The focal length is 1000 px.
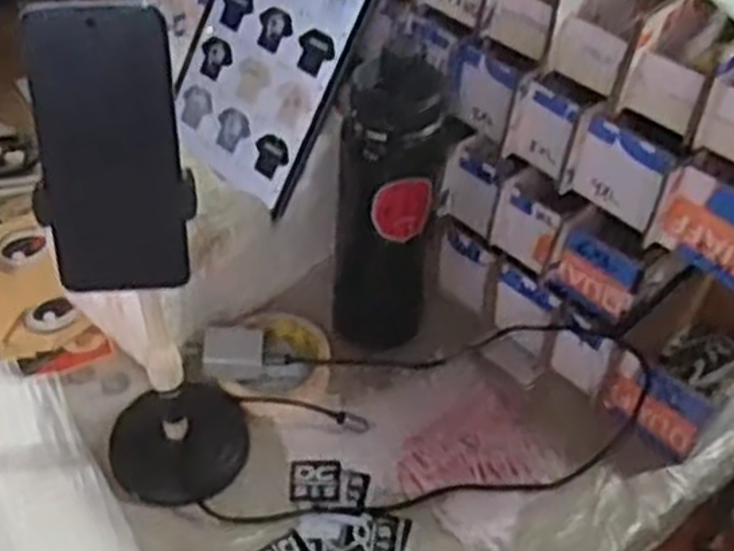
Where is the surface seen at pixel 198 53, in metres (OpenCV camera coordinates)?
(-0.152, -0.201, 0.898)

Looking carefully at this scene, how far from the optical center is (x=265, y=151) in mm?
853

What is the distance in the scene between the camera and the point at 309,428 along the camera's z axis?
81.1 centimetres

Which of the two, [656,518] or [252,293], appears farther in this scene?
[252,293]

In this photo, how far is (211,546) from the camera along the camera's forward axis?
73.3 cm

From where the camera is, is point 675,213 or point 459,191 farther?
point 459,191

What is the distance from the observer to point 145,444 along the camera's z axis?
791mm

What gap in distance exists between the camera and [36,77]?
52.8cm

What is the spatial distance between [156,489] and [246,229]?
0.728 ft

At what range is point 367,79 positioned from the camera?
2.367ft

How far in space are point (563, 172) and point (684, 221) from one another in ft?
0.341

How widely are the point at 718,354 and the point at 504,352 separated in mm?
174

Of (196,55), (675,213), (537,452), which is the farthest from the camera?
(196,55)

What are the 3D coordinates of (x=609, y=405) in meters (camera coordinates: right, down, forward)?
(0.198, 0.106, 0.835)

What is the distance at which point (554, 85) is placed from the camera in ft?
2.450

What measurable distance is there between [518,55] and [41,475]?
48.5 cm

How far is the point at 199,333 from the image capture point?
830mm

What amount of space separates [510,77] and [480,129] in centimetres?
6.1

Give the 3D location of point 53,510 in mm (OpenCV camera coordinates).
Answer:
(-234, 175, 737)

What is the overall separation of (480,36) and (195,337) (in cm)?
33.4

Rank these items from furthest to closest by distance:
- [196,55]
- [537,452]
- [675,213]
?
[196,55]
[537,452]
[675,213]

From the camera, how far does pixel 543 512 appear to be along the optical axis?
30.11 inches

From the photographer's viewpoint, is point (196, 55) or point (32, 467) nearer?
point (32, 467)
